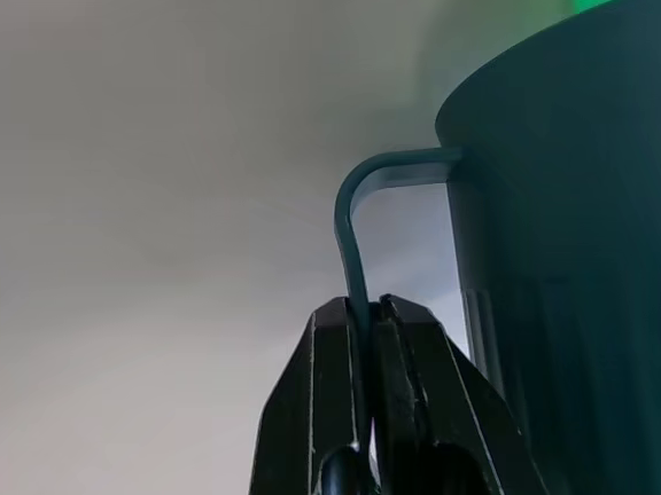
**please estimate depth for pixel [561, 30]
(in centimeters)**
7.3 centimeters

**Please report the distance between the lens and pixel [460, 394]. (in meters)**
0.064 meters

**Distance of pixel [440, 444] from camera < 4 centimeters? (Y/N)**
N

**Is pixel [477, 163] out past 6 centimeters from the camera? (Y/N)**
Y

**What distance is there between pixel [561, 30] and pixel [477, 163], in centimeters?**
2.5 centimeters

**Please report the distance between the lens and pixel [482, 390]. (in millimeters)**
65 millimeters

